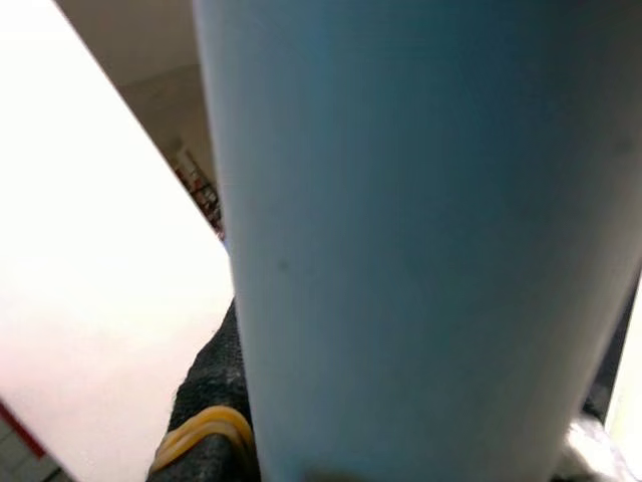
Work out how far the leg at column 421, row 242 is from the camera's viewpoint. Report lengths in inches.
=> Maybe 1.8 inches.
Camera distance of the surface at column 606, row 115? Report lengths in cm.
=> Somewhere near 4.2 centimeters.
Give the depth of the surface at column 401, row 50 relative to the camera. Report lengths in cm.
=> 3.9 centimeters, roughly.
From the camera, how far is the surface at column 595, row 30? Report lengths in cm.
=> Depth: 3.9 centimeters.
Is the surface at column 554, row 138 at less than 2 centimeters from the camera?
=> No.
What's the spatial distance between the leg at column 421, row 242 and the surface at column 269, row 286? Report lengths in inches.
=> Approximately 0.9 inches.
